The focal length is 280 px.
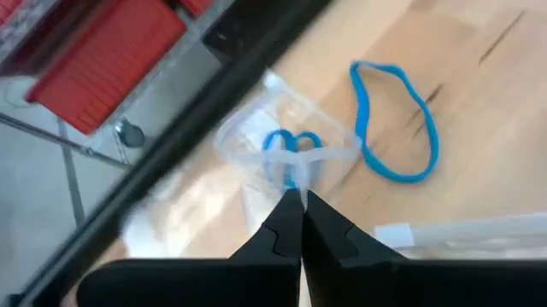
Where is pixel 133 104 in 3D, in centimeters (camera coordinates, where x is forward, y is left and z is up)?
(98.7, 50.9, 18.6)

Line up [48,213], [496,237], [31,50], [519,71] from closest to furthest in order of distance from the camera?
1. [496,237]
2. [519,71]
3. [31,50]
4. [48,213]

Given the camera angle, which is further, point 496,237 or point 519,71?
point 519,71

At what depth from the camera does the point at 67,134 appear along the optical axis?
3.339 ft

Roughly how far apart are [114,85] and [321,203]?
3.471ft

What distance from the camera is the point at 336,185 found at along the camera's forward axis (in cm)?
14.0

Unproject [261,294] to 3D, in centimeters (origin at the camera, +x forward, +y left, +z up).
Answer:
(3.6, 0.2, -1.8)

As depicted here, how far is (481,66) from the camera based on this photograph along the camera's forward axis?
131 millimetres

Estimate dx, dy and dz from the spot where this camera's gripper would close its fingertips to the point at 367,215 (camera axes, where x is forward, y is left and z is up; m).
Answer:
(0.018, -0.032, -0.008)

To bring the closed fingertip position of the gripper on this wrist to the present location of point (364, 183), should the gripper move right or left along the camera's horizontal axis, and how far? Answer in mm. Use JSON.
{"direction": "right", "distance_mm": 33}

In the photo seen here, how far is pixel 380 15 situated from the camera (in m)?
0.173

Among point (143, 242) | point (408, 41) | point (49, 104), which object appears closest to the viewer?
point (408, 41)

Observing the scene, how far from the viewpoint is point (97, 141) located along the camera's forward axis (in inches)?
40.11

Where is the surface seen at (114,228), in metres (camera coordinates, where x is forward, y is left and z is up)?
(0.196, 0.115, -0.051)

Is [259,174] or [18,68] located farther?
[18,68]

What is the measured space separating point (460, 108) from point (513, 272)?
0.115 meters

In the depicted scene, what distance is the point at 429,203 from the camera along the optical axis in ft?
0.387

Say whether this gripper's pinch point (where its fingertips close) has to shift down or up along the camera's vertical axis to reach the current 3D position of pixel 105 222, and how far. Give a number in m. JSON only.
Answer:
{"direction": "down", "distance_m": 0.027}

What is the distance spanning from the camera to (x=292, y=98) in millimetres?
176

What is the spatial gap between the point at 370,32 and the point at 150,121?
5.091 ft

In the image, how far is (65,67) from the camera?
891mm

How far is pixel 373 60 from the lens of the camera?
16.1 cm

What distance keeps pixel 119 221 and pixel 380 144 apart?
18.1 cm

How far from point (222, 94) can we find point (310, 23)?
8.0cm

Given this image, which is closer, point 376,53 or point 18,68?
point 376,53

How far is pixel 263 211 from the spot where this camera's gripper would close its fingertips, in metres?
0.048

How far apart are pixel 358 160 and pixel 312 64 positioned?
0.255 ft
